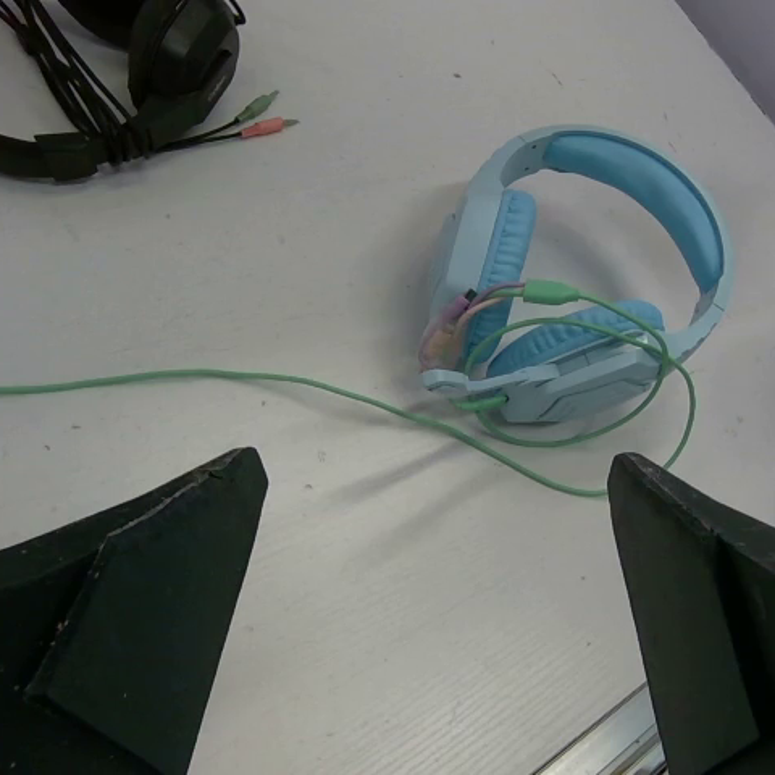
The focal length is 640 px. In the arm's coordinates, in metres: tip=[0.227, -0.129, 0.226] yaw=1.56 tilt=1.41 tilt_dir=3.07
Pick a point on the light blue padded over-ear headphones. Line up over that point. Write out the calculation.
Light blue padded over-ear headphones: pixel (559, 372)
Where the gripper would land: (294, 617)
Offset right in the image ≈ 0.127 m
Offset up in the image ≈ 0.136 m
Image right, in the arm's axes = (cos(yaw), sin(yaw)) = (cos(1.56), sin(1.56)) = (0.011, 1.000)
Image up, in the arm's axes = (-sin(yaw), cos(yaw)) = (-1.000, 0.011)
Move = offset right × image right + offset up × image up = 0.127 × (0.011, 1.000) + 0.136 × (-1.000, 0.011) = (-0.135, 0.128) m
Target = tip + move = (0.227, -0.129) + (-0.135, 0.128) = (0.092, -0.001) m
Length of the move = √((-0.135)² + 0.128²) = 0.186 m
Already lined up (within 0.02 m)? 0.186 ≥ 0.02, so no
